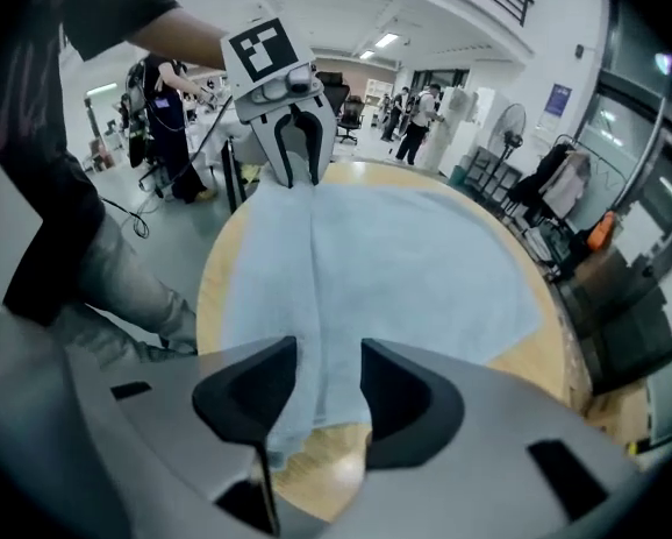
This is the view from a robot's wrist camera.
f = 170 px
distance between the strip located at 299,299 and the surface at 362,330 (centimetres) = 6.1
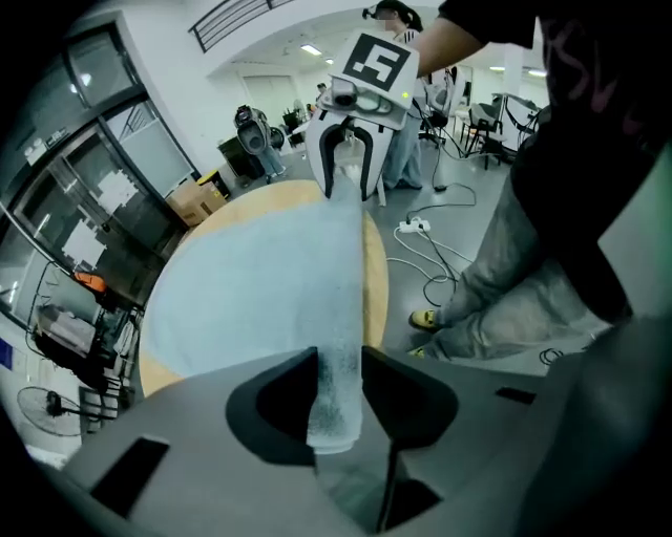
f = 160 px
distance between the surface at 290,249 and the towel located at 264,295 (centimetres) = 5.6
